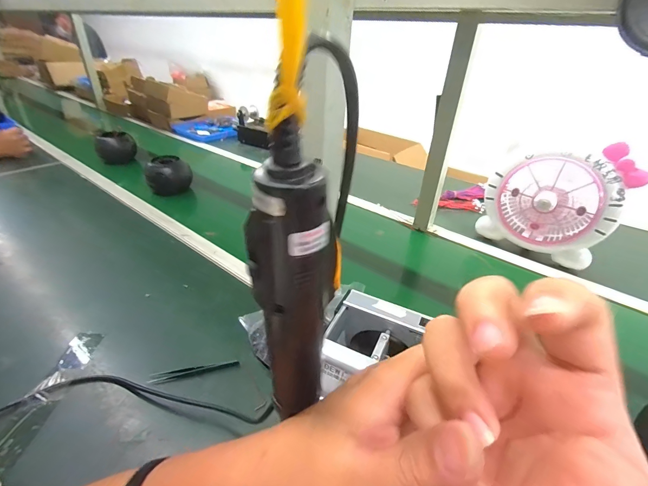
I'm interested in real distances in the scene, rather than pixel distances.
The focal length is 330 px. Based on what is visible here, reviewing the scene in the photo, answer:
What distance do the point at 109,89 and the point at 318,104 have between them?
221.6 centimetres

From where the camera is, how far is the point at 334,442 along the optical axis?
0.517 ft

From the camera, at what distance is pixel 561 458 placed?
127 millimetres

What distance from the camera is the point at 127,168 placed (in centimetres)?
133.1

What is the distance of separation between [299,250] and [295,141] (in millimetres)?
45

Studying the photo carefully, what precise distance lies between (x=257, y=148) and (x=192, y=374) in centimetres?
113.8

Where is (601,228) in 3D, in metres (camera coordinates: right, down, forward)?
(0.563, -0.030, 0.690)

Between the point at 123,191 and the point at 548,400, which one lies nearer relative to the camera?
the point at 548,400

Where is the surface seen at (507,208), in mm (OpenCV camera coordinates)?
(465, -89, 858)

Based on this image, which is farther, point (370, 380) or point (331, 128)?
point (331, 128)

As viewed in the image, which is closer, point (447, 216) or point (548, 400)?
point (548, 400)

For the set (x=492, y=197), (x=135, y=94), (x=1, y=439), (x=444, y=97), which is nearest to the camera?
(x=1, y=439)

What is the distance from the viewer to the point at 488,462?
147 mm

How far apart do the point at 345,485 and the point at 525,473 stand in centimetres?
7.3

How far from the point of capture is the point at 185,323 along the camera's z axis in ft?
2.066

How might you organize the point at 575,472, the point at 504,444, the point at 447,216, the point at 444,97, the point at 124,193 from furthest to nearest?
the point at 124,193 → the point at 447,216 → the point at 444,97 → the point at 504,444 → the point at 575,472

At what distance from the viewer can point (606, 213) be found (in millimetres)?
677

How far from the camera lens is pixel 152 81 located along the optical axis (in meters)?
1.628

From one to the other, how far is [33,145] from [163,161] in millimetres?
775

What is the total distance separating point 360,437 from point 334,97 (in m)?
0.343

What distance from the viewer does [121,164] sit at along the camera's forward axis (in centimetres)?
135.4

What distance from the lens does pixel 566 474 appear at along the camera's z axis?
124 millimetres

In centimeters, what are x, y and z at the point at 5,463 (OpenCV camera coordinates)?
(-37.0, 25.5, 37.8)
